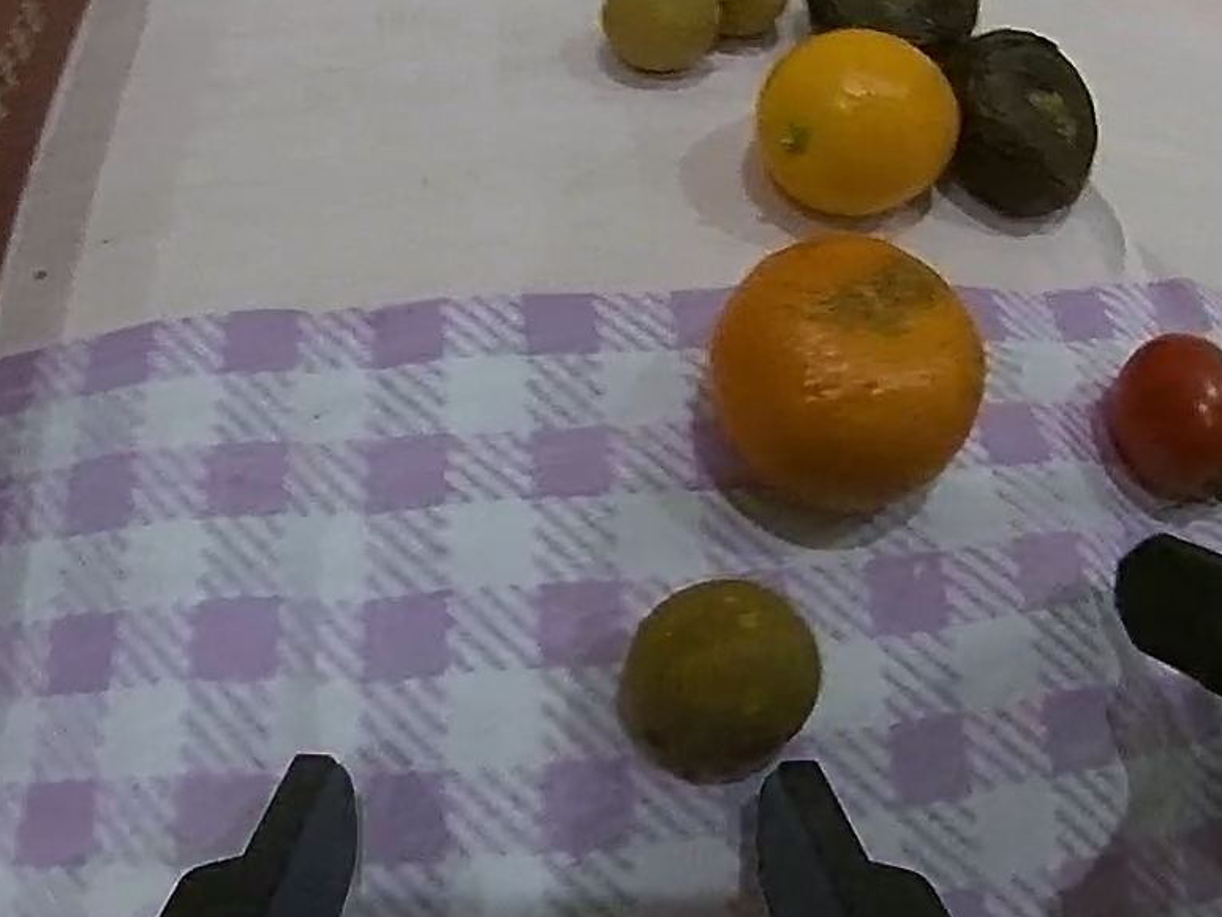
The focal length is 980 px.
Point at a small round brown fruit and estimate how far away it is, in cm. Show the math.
Pixel: (718, 685)
Opposite edges: (645, 751), (791, 605)
Apparent size = √((791 - 645)² + (751 - 605)²) = 206 px
Actual size ≈ 2.7 cm
Depth = focal length × actual size / apparent size = 980 × 2.7 / 206 = 12.8 cm
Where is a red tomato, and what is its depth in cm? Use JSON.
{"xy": [1183, 407], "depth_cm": 13.9}
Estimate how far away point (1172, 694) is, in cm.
13.7
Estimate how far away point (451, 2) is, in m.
0.201
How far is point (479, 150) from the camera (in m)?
0.180
